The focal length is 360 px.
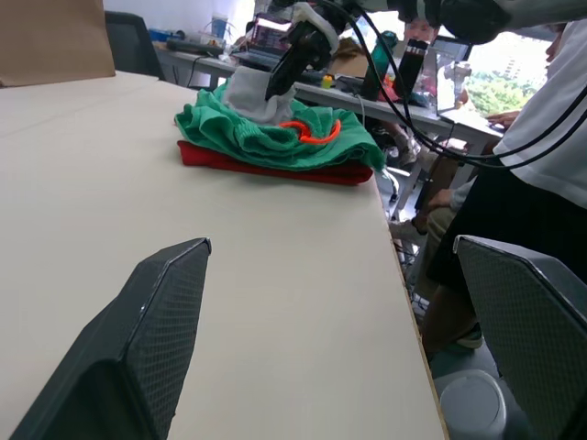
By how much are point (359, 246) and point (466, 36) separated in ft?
0.889

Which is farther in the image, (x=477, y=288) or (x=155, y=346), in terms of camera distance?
(x=477, y=288)

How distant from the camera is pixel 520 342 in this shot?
0.238ft

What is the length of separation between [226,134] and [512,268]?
1.156ft

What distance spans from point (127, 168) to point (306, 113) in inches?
10.51

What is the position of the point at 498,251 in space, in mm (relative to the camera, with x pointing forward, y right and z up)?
(82, 47, -7)

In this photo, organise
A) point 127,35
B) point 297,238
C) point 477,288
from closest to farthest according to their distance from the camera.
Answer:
point 477,288, point 297,238, point 127,35

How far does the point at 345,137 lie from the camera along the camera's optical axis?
463 mm

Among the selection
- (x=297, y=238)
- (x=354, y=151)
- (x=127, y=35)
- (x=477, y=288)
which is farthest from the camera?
(x=127, y=35)

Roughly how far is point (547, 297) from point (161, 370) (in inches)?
2.85

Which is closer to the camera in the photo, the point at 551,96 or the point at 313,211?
the point at 313,211

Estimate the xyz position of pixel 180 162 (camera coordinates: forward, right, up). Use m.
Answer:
(0.399, -0.124, 0.063)

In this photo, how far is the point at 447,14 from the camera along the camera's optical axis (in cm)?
38.8

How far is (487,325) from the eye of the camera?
0.085 meters

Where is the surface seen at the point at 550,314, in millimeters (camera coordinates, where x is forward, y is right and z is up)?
(65, 47, -17)

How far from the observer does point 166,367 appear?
68 millimetres

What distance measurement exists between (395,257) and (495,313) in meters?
0.250

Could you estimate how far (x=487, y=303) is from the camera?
0.085 meters

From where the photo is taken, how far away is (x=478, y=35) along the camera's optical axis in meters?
0.389

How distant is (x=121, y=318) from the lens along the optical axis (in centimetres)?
6.1

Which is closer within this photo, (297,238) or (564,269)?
(564,269)

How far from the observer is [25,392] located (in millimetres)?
152
